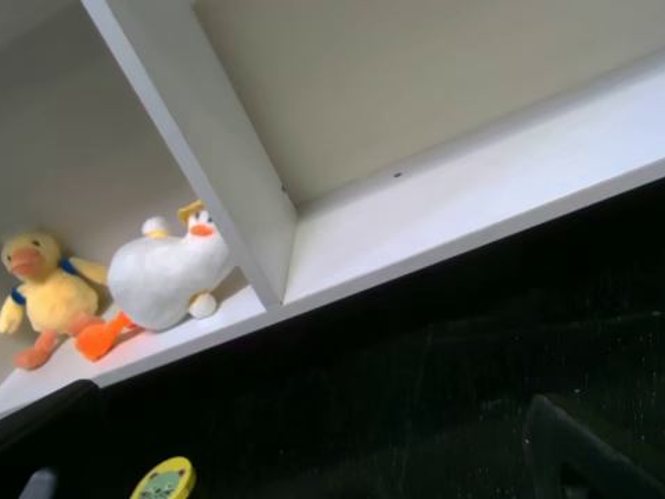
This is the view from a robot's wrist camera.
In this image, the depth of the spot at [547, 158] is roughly 34.5 centimetres.
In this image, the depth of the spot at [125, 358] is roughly 35.8 centimetres.
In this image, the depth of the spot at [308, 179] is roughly 49.2 centimetres.
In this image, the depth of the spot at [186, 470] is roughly 32.6 centimetres.
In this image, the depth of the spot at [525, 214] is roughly 29.3 centimetres.
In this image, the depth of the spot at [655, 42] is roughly 44.4 centimetres.
